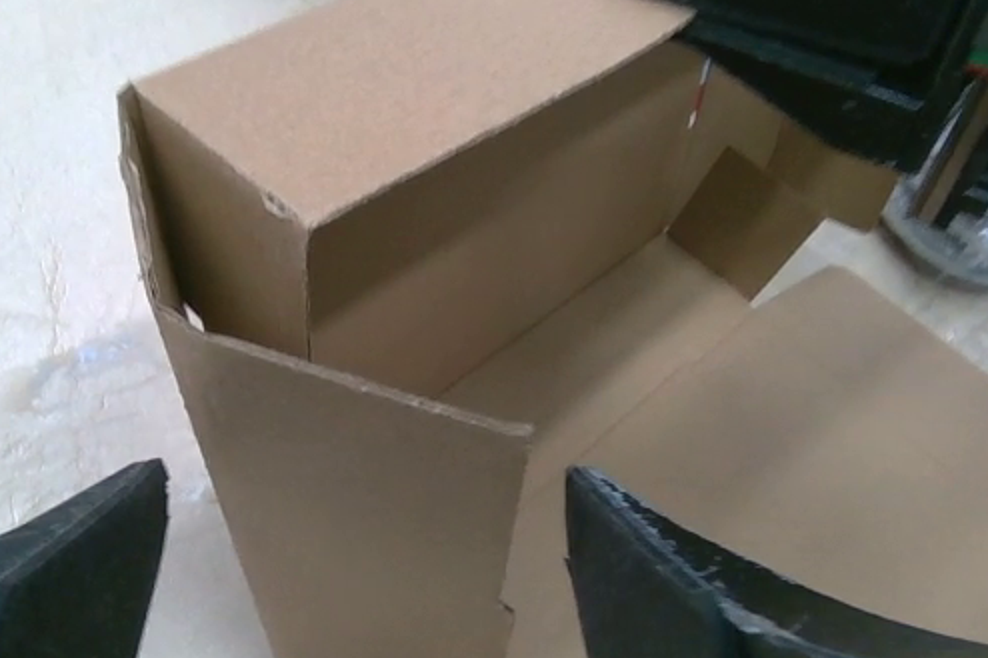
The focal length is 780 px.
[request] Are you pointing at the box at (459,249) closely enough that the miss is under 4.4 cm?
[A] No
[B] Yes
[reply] [A] No
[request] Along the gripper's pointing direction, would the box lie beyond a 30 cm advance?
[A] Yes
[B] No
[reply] [B] No
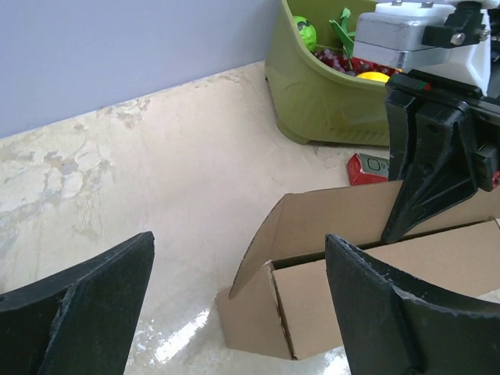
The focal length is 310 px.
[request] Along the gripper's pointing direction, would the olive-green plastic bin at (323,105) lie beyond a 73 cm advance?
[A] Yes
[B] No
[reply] [B] No
